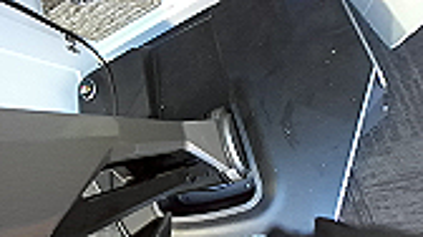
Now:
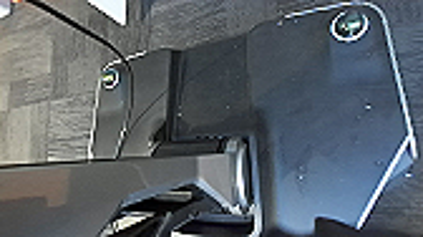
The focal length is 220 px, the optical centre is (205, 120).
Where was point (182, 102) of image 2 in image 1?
[162, 94]
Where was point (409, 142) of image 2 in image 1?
[376, 72]
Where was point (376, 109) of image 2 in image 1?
[340, 51]
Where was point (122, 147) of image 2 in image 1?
hidden
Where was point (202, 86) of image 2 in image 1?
[178, 75]
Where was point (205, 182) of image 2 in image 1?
[195, 147]
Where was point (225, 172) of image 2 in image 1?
[214, 138]
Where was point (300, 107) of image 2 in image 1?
[273, 67]
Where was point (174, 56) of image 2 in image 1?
[146, 53]
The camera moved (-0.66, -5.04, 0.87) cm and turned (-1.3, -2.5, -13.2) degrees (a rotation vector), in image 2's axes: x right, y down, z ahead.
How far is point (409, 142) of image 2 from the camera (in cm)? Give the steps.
In image 1: (376, 72)
Lens distortion: small
Without the rotation = (376, 72) rotated by (1.3, 2.5, 13.2) degrees = (400, 108)
Shift in y = 108 - 142 = -34 px
Pixels from centre = 108 - 120 = -12 px
Depth = (focal length * move down - pixels from centre * move ahead) / shift = (220 * (-5.04) - (-12) * 0.87) / (-34) = (-1108.8 - (-10.44)) / (-34) = -1098.36 / (-34) = 32.3 cm
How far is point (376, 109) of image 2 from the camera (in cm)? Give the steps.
In image 1: (340, 51)
Lens distortion: small
Without the rotation = (340, 51) rotated by (1.3, 2.5, 13.2) degrees = (368, 78)
Shift in y = 78 - 109 = -31 px
Pixels from centre = 78 - 120 = -42 px
Depth = (focal length * move down - pixels from centre * move ahead) / shift = (220 * (-5.04) - (-42) * 0.87) / (-31) = (-1108.8 - (-36.54)) / (-31) = -1072.26 / (-31) = 34.6 cm
